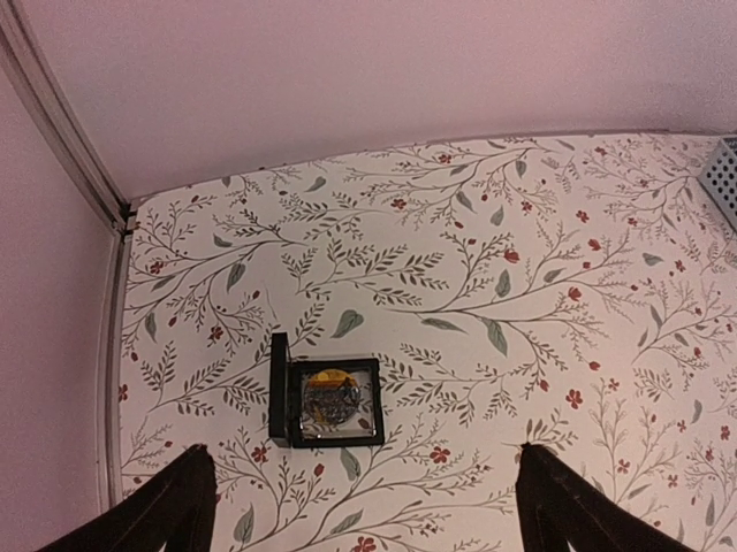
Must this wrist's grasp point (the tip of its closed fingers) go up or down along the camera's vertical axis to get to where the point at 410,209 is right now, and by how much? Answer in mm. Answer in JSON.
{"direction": "up", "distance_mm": 115}

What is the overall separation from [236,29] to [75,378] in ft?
1.222

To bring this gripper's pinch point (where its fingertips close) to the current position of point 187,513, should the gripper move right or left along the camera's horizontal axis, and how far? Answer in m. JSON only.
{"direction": "left", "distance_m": 0.043}

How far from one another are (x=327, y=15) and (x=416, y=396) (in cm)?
34.9

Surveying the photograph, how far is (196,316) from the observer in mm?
337

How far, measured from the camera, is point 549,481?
2.90 inches

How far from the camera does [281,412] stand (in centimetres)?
22.5

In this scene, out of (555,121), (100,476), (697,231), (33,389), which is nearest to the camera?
(33,389)

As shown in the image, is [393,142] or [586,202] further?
[393,142]

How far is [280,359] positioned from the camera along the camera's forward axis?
0.796 feet

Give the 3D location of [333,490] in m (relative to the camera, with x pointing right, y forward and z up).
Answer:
(-0.024, 0.261, -0.164)

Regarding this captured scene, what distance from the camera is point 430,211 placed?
39.9 cm

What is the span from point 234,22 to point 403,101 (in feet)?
0.682

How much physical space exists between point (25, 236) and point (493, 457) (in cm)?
44.5

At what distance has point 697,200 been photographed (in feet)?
1.381

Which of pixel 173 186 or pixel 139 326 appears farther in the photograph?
pixel 173 186

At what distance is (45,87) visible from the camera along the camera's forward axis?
26.7 cm

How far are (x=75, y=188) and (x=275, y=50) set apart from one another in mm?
275

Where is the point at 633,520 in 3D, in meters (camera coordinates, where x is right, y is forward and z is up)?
(0.052, 0.053, -0.048)

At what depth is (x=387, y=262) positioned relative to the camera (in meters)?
0.366

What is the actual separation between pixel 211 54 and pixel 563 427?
1.519ft

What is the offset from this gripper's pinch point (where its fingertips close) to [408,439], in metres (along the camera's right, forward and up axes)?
(0.033, 0.188, -0.078)

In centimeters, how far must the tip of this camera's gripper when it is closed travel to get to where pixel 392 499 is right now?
20.2

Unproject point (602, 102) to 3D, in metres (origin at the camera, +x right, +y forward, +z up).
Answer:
(0.346, 0.464, 0.244)

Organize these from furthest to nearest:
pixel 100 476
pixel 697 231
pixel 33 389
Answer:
pixel 697 231 → pixel 100 476 → pixel 33 389

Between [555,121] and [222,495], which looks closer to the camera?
[222,495]

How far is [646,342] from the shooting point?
316 millimetres
